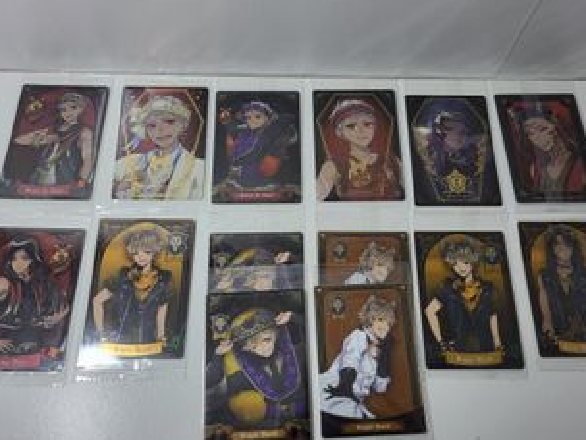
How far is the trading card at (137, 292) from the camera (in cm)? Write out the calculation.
Edge pixels: (141, 219), (127, 364)
Physical span ≈ 8.9 cm
Span in pixels = √((141 - 127)² + (364 - 219)²) = 146 px
Focal length ≈ 510 px
Depth = focal length × physical span / span in pixels = 510 × 8.9 / 146 = 31.1 cm
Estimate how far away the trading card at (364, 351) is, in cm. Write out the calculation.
Edge pixels: (370, 284), (370, 435)
Physical span ≈ 9.0 cm
Span in pixels = 435 - 284 = 151 px
Depth = focal length × physical span / span in pixels = 510 × 9.0 / 151 = 30.4 cm
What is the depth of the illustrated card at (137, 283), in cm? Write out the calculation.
Edge pixels: (124, 218), (124, 364)
Physical span ≈ 8.9 cm
Span in pixels = 364 - 218 = 146 px
Depth = focal length × physical span / span in pixels = 510 × 8.9 / 146 = 31.1 cm
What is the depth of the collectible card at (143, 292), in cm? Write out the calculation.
Edge pixels: (141, 218), (127, 367)
Physical span ≈ 9.1 cm
Span in pixels = √((141 - 127)² + (367 - 218)²) = 150 px
Depth = focal length × physical span / span in pixels = 510 × 9.1 / 150 = 30.9 cm
